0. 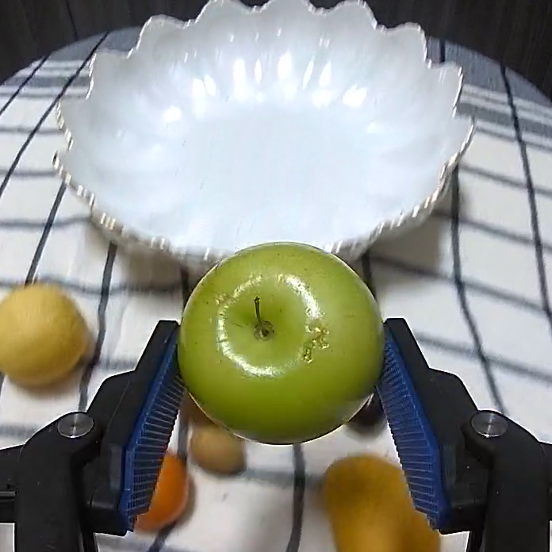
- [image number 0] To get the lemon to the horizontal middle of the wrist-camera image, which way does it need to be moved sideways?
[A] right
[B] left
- A
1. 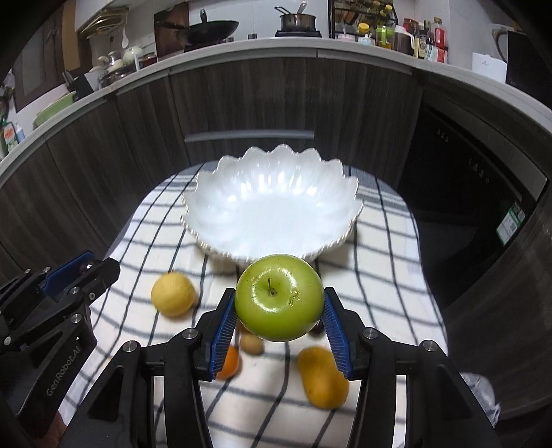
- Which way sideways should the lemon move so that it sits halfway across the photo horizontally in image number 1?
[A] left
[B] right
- B
